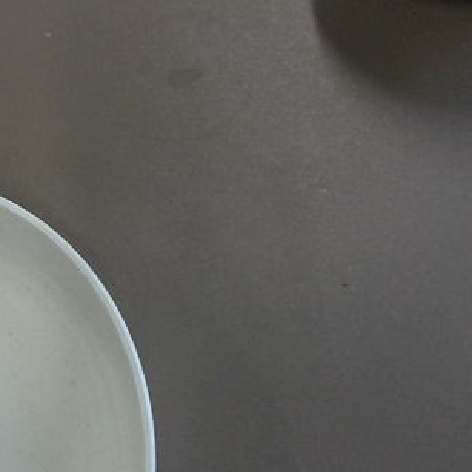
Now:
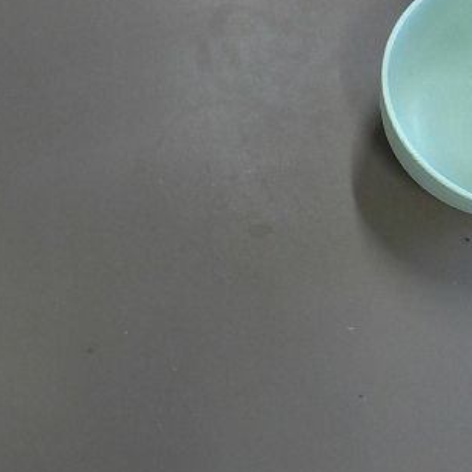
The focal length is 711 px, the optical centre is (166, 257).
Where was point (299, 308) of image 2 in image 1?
[246, 170]
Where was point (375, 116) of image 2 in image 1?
out of view
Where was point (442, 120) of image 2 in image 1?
out of view
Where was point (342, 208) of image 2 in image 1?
[299, 33]
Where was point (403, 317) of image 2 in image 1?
[402, 165]
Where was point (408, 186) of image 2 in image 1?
out of view
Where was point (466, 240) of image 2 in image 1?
out of view
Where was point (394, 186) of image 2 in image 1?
out of view
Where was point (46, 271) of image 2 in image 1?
out of view
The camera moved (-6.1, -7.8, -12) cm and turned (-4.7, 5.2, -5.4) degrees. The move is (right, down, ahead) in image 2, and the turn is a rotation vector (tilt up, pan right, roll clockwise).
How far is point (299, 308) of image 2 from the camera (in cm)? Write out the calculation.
In image 1: (246, 170)
Lens distortion: small
Without the rotation = (246, 170) rotated by (4.7, -5.2, 5.4) degrees = (192, 116)
Parallax in y = 116 - 308 = -192 px
Pixels from centre = 116 - 257 = -141 px
Depth = (focal length · move down - pixels from centre · move ahead) / parallax = (711 · (-7.8) - (-141) · (-12)) / (-192) = (-5545.8 - 1692) / (-192) = -7237.8 / (-192) = 37.7 cm
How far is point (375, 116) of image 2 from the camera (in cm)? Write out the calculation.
In image 1: out of view, so can't triangulate
Estimated depth ≈ 40.4 cm
